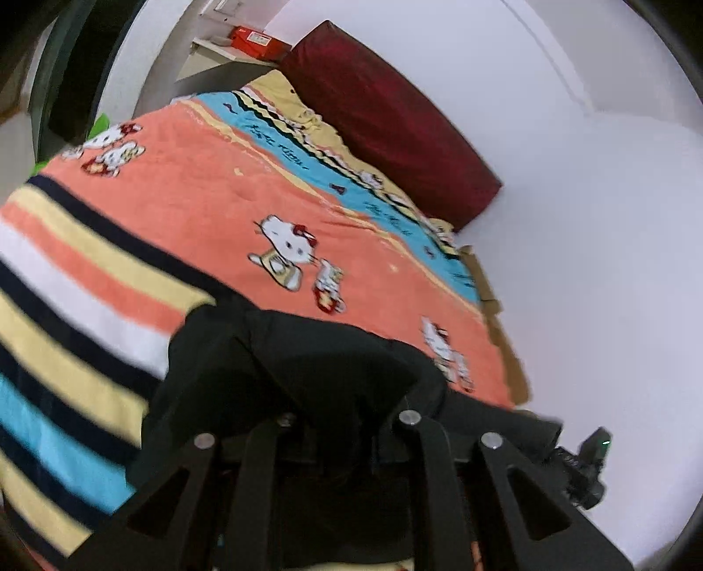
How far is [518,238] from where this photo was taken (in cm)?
124.3

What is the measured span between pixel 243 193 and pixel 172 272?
0.291 metres

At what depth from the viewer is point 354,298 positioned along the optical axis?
619mm

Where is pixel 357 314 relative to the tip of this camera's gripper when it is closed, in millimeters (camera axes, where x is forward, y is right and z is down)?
(464, 21, 6)

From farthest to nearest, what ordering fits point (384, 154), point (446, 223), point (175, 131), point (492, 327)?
point (446, 223) > point (384, 154) > point (492, 327) > point (175, 131)

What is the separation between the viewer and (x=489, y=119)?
1.203m

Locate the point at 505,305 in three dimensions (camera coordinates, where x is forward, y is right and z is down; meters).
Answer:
(1.148, 0.763, 0.044)

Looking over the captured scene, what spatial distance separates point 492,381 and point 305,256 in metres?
0.804

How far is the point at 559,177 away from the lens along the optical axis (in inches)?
43.45

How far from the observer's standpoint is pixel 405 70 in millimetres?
1067

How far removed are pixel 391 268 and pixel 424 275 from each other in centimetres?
24.3

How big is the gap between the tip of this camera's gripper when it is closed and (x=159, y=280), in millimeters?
304

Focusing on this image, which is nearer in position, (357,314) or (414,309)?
(357,314)

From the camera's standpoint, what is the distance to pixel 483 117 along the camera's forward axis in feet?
3.951

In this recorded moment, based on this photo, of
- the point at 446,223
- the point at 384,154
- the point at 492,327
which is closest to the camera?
the point at 492,327

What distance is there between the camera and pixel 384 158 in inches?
51.60

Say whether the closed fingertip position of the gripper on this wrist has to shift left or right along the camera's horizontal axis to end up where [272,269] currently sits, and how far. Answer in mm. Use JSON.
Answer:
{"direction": "left", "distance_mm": 135}

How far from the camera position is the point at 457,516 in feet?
0.126

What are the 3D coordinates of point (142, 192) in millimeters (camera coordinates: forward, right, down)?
(338, -354, -178)

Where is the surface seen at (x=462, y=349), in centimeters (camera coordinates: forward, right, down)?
(87.7, 39.9, 19.0)

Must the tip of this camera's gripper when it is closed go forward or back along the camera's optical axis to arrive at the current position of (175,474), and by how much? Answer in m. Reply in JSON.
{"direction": "back", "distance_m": 0.087}

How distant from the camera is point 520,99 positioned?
3.522 ft

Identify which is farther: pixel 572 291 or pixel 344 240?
pixel 572 291

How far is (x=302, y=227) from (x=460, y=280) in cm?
90.9

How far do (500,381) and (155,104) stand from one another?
1.836 meters

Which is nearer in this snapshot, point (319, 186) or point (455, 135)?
point (319, 186)

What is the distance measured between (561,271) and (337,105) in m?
1.341
